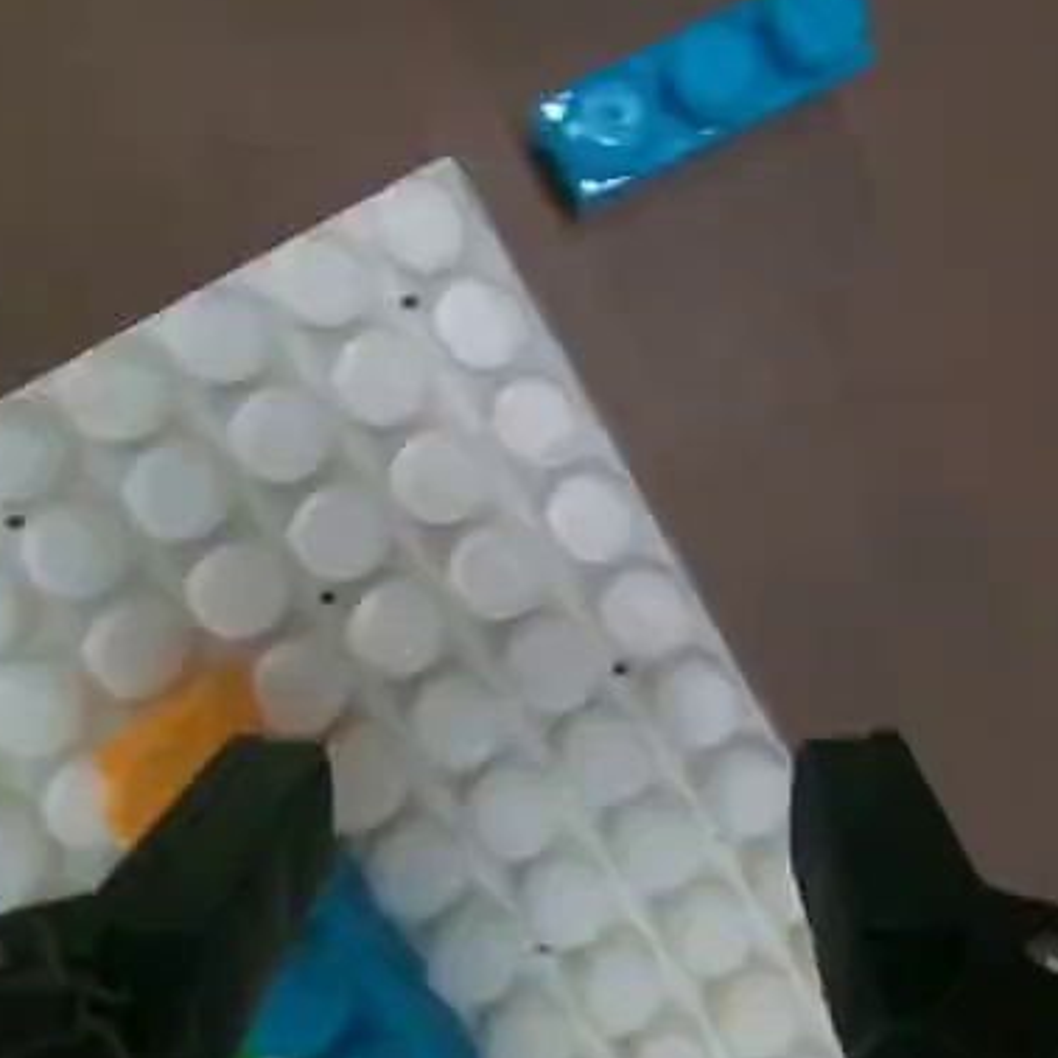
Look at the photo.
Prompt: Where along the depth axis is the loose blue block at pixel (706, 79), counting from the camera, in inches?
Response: 11 in

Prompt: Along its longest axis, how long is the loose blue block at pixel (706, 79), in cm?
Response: 11 cm

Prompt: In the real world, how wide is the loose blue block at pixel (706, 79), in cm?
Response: 3 cm

